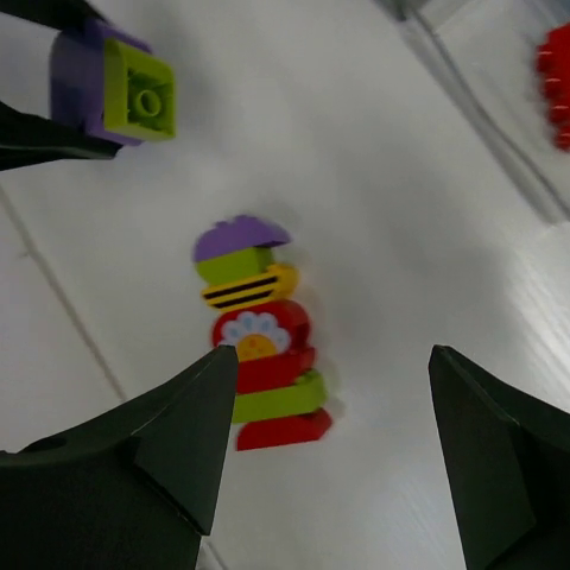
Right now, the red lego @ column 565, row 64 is 22 centimetres from the gripper tips.
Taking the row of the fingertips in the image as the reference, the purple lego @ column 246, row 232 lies above it.
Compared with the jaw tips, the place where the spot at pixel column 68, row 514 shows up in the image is lower.
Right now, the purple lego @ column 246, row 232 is 18 centimetres from the gripper tips.
